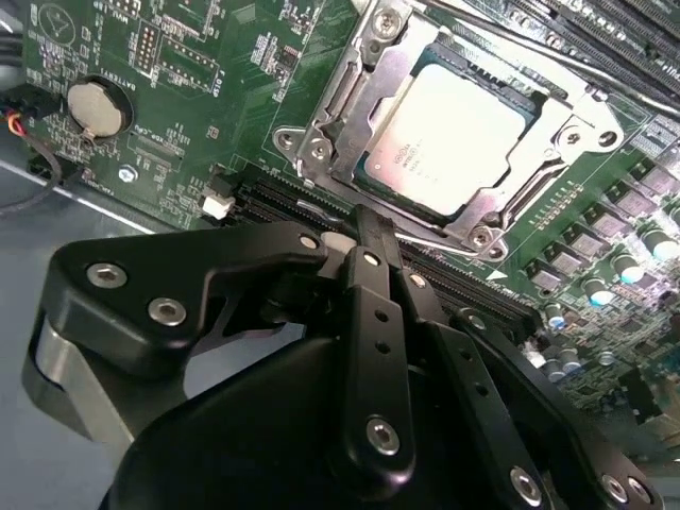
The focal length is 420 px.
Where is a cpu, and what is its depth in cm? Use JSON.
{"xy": [446, 128], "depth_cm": 13.7}
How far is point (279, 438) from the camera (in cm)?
6.4
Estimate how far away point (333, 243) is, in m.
0.125
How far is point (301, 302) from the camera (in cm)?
11.1
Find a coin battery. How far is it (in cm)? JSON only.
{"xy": [94, 106], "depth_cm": 15.1}
